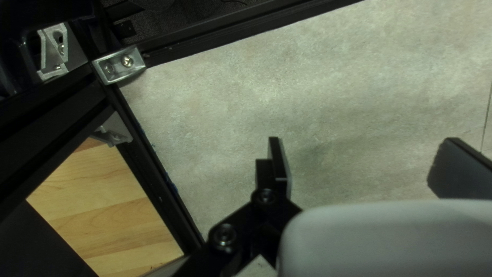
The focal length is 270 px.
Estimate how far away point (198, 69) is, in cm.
22.3
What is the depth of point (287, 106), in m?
0.242
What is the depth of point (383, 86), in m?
0.235
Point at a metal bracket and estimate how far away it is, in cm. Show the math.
Position in the image: (120, 65)
Opposite edges: (98, 73), (141, 56)
Size in pixels = sqrt((141 - 98)^2 + (73 - 56)^2) = 46 px
Actual size: about 3.4 cm
Depth = focal length * actual size / size in pixels = 270 * 3.4 / 46 = 20.0 cm
